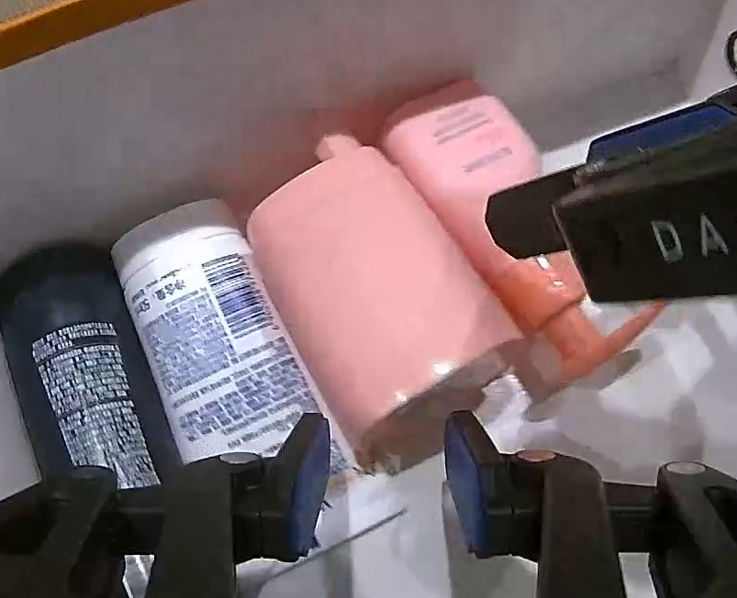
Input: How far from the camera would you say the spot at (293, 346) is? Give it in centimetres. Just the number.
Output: 19.0
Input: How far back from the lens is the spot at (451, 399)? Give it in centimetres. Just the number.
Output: 17.0
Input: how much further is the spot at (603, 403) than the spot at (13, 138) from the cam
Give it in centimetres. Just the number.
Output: 5.4
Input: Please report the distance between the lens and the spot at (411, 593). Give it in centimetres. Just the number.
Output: 17.7
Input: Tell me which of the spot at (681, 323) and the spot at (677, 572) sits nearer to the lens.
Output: spot at (677, 572)
